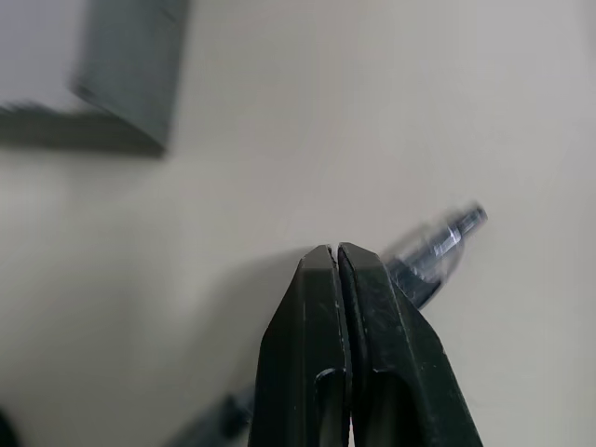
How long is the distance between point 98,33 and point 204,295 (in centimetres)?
7.0

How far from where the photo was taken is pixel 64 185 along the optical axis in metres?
0.111

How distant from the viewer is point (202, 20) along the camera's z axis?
0.119 metres

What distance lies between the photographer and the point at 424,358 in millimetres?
59

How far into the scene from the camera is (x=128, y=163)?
113 mm

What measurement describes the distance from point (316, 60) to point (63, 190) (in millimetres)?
88

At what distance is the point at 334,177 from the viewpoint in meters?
0.112

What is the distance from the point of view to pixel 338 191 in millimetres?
111

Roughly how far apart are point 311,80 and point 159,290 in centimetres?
7.9

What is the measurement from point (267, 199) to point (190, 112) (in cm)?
3.8

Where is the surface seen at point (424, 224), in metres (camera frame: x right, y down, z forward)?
(0.037, 0.000, 0.110)

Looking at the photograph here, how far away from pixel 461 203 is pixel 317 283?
6.1 centimetres

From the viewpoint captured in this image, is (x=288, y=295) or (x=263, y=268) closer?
(x=288, y=295)

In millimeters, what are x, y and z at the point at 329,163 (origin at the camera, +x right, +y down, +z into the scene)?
(9, -19, 112)

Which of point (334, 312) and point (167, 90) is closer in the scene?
point (334, 312)

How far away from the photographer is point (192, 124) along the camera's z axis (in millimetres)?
115

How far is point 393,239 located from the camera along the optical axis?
10.9 cm

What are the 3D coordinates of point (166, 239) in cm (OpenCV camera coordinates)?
(-4.0, 0.5, 10.9)

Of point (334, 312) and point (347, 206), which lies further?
point (347, 206)

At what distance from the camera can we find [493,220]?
11.0cm

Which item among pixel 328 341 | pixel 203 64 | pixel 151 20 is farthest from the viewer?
pixel 203 64

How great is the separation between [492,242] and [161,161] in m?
0.103

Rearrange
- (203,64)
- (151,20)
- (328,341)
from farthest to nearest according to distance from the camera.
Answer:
(203,64)
(151,20)
(328,341)
